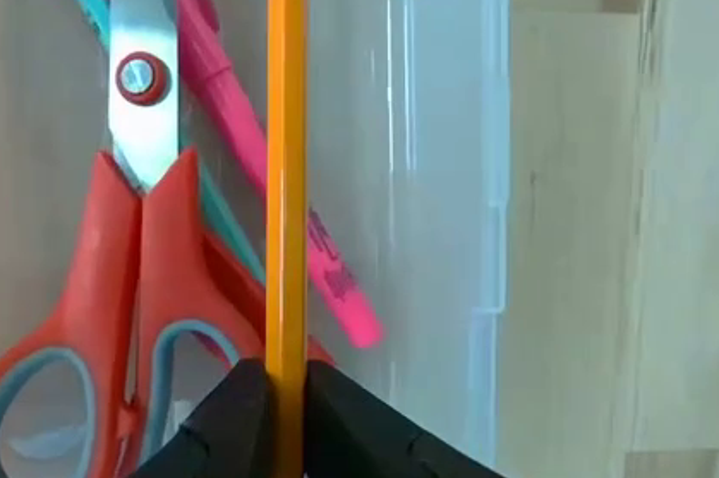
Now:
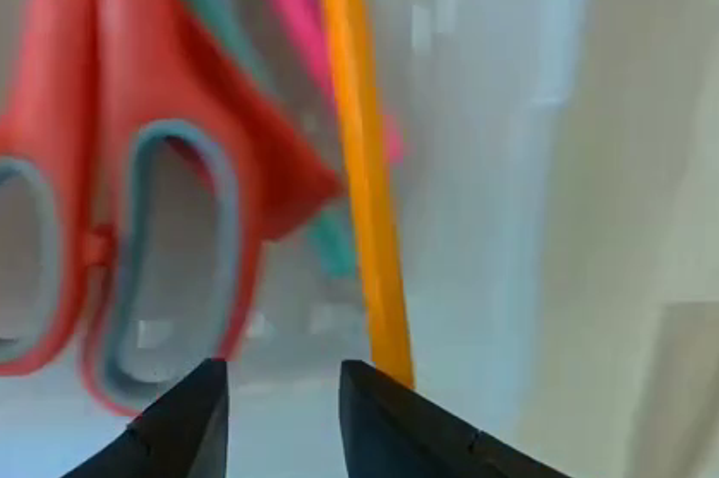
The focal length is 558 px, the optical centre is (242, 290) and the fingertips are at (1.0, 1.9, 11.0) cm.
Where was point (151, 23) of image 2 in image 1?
[179, 241]
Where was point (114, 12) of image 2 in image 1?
[150, 234]
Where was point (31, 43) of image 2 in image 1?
[81, 258]
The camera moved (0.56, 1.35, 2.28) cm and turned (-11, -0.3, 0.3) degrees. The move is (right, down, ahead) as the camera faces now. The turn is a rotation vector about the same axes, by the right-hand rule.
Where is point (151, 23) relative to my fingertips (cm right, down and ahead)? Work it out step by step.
Match in image 1: (179, 241)
Lens distortion: small
Corrected for the turn = (179, 241) rotated by (11, 0.3, -0.3) degrees = (179, 130)
Parallax in y = 130 - 23 = 107 px
Pixels from centre = 130 - 290 = -160 px
Depth = (focal length × move down - pixels from centre × move ahead) / parallax = (558 × 1.35 - (-160) × 2.28) / 107 = (753.3 - (-364.8)) / 107 = 1118.1 / 107 = 10.4 cm
Right of the camera = (x - centre x) × depth / focal length = (151 - 242) × 10.4 / 558 = -1.7 cm
Down from the camera = (y - centre y) × depth / focal length = (23 - 290) × 10.4 / 558 = -5.0 cm
From the fingertips = (right, down, depth) - fingertips = (-1.7, -5.0, 10.4) - (1.0, 1.9, 11.0) = (-2.7, -6.9, -0.6) cm
Between the fingers? no
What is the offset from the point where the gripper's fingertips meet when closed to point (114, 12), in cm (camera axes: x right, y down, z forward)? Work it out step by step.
Match in image 1: (150, 234)
Lens distortion: small
Corrected for the turn = (150, 234) rotated by (11, 0.3, -0.3) degrees = (149, 123)
Parallax in y = 123 - 12 = 111 px
Pixels from centre = 123 - 290 = -167 px
Depth = (focal length × move down - pixels from centre × move ahead) / parallax = (558 × 1.35 - (-167) × 2.28) / 111 = (753.3 - (-380.76)) / 111 = 1134.06 / 111 = 10.2 cm
Right of the camera = (x - centre x) × depth / focal length = (114 - 242) × 10.2 / 558 = -2.3 cm
Down from the camera = (y - centre y) × depth / focal length = (12 - 290) × 10.2 / 558 = -5.1 cm
From the fingertips = (right, down, depth) - fingertips = (-2.3, -5.1, 10.2) - (1.0, 1.9, 11.0) = (-3.3, -7.0, -0.8) cm
Between the fingers? no
